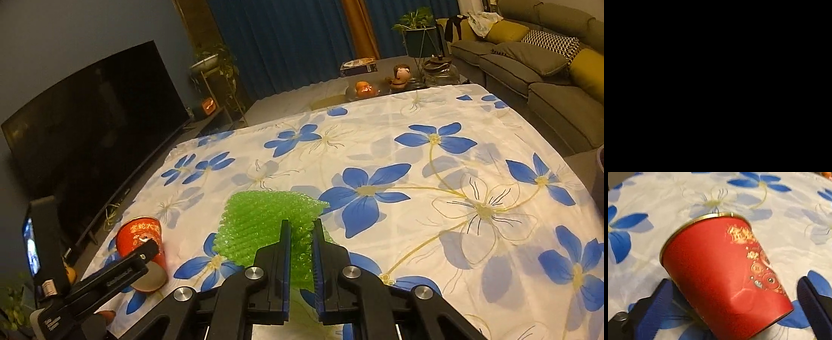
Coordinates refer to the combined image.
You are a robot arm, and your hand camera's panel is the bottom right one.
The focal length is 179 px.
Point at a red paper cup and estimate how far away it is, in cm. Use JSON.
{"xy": [719, 278], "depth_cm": 10.2}
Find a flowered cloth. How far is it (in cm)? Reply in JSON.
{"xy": [795, 229], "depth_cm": 22.8}
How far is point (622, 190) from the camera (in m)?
0.248
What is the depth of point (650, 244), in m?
0.178
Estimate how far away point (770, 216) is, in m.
0.240
